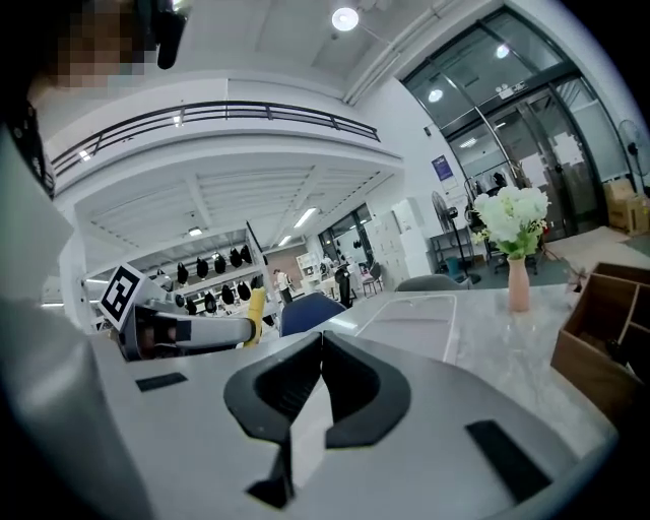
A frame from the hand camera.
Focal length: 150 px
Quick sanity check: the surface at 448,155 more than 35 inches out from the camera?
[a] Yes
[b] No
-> a
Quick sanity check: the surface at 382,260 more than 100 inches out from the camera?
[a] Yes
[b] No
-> a
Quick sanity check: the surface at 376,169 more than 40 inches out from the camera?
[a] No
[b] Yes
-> b
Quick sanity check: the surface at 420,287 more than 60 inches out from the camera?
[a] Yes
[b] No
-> b
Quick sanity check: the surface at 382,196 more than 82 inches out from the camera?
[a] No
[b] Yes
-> b
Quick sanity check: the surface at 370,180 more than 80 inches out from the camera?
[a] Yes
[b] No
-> a
